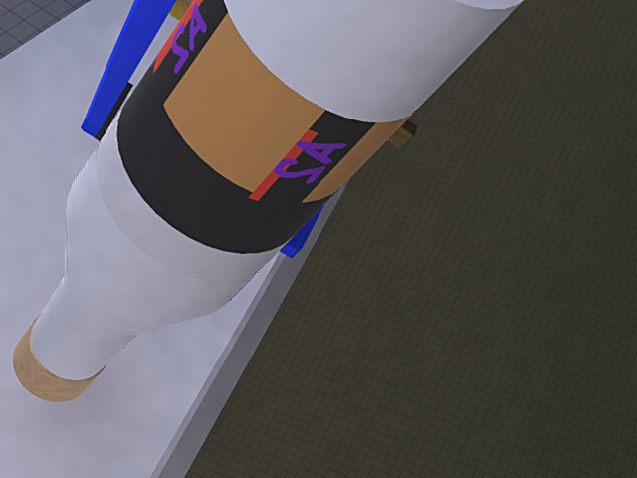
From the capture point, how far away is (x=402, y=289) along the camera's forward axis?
145.7 cm

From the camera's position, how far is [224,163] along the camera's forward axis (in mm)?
257

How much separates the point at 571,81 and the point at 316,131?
5.016ft

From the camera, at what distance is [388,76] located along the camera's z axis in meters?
0.231

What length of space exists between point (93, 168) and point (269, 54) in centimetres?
8.4

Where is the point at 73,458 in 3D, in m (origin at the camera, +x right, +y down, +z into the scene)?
(-0.091, 0.082, 0.392)

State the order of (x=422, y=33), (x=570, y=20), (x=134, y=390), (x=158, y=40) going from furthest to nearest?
(x=570, y=20)
(x=158, y=40)
(x=134, y=390)
(x=422, y=33)

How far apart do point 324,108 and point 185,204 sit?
52mm

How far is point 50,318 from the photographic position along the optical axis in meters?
0.352

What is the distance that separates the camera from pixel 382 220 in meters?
1.534

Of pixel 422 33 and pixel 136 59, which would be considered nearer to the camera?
pixel 422 33

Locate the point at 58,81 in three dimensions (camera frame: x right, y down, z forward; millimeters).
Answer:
(-128, -78, 519)

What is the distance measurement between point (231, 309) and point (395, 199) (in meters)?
1.139

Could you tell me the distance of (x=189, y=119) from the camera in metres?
0.255

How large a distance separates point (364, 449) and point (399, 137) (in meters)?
0.979

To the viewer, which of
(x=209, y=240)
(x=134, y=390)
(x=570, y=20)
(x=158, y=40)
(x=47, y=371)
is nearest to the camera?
(x=209, y=240)

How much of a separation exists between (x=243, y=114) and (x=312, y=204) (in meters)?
0.039

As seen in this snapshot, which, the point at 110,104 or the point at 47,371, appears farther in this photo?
the point at 47,371

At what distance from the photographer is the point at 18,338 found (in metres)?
0.426

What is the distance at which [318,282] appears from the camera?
4.819ft

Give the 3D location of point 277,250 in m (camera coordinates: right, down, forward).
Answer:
(-0.012, 0.003, 0.297)

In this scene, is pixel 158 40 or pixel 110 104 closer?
pixel 110 104

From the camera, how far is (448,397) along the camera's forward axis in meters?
1.350
